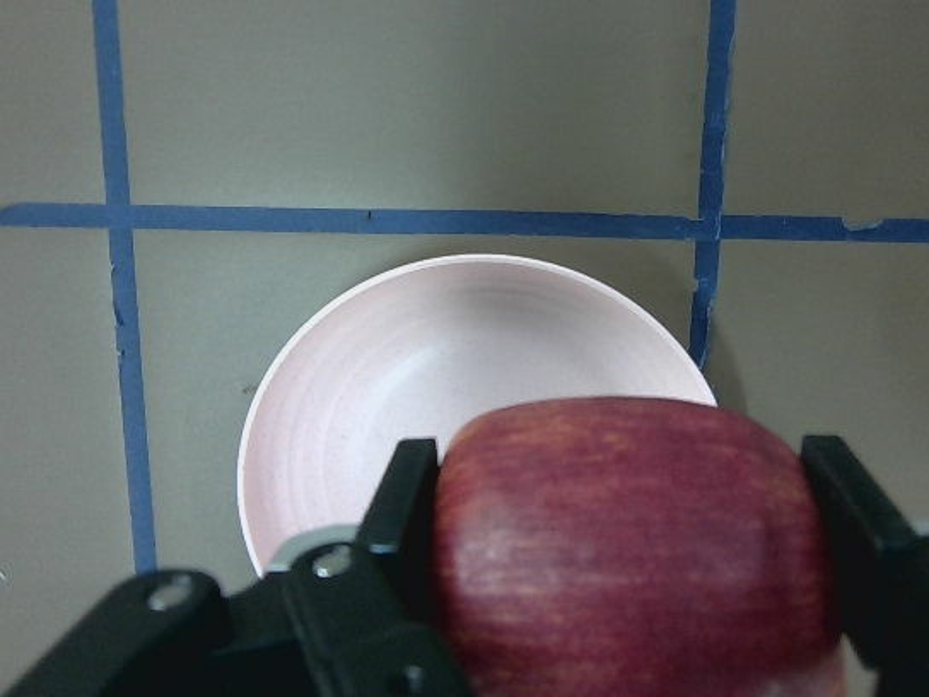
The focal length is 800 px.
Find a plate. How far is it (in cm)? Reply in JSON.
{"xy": [449, 339], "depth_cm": 32.4}
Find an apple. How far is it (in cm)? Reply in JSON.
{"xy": [627, 544], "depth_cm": 12.1}
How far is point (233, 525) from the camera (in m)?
0.347
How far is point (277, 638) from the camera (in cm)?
10.0
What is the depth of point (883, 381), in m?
0.333
